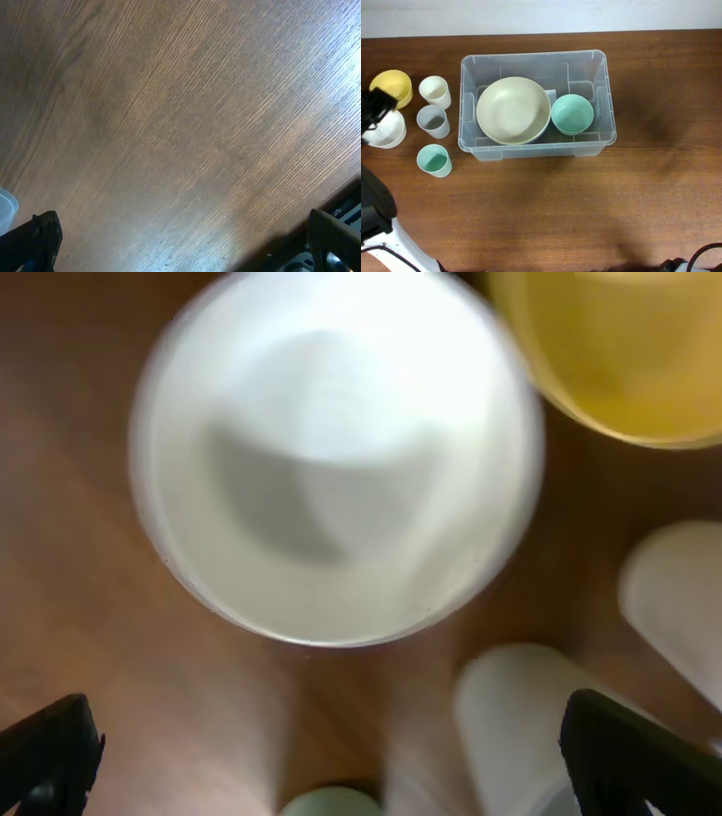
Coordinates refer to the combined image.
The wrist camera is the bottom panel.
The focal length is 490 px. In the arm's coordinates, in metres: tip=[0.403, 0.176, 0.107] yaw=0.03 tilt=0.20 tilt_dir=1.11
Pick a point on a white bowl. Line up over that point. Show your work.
White bowl: at (334, 452)
Where the gripper would land: (308, 548)
Error right in the image ≈ 0.010 m
Error up in the image ≈ 0.041 m
Image right, in the arm's axes = (cos(yaw), sin(yaw)) = (cos(0.03), sin(0.03)) = (1.000, 0.030)
Image up, in the arm's axes = (-sin(yaw), cos(yaw)) = (-0.030, 1.000)
Move = error right × image right + error up × image up = 0.010 × (1.000, 0.030) + 0.041 × (-0.030, 1.000) = (0.009, 0.041) m
Target = tip + move = (0.403, 0.176) + (0.009, 0.041) = (0.412, 0.217) m
Length of the move = √(0.009² + 0.041²) = 0.042 m
Lined up to begin with (within 0.02 m)? 0.042 ≥ 0.02, so no
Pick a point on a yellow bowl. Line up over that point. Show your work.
Yellow bowl: at (667, 347)
Where the gripper would land: (308, 548)
Error right in the image ≈ 0.136 m
Error up in the image ≈ 0.081 m
Image right, in the arm's axes = (cos(yaw), sin(yaw)) = (cos(0.03), sin(0.03)) = (1.000, 0.030)
Image up, in the arm's axes = (-sin(yaw), cos(yaw)) = (-0.030, 1.000)
Move = error right × image right + error up × image up = 0.136 × (1.000, 0.030) + 0.081 × (-0.030, 1.000) = (0.134, 0.085) m
Target = tip + move = (0.403, 0.176) + (0.134, 0.085) = (0.537, 0.261) m
Length of the move = √(0.134² + 0.085²) = 0.159 m
Lined up to begin with (within 0.02 m)? 0.159 ≥ 0.02, so no
